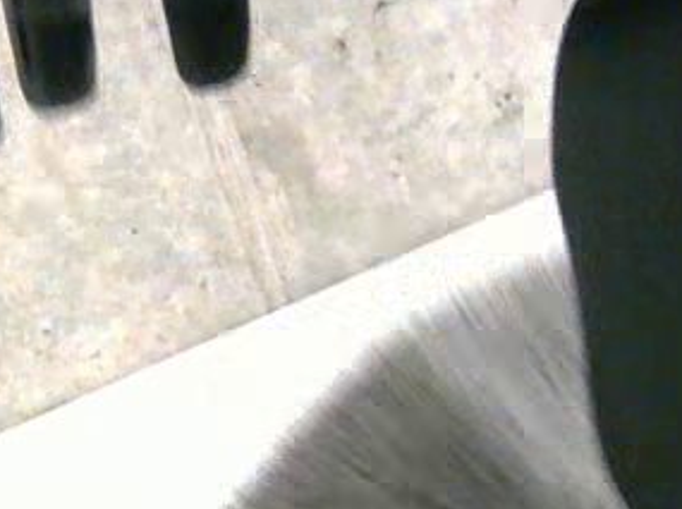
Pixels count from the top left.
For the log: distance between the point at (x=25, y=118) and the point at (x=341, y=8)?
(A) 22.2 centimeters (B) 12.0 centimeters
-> (A)
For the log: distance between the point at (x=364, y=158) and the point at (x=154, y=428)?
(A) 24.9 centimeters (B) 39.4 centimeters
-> (A)
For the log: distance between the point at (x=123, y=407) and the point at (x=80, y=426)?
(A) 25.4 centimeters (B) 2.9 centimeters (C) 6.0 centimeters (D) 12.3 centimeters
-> (B)
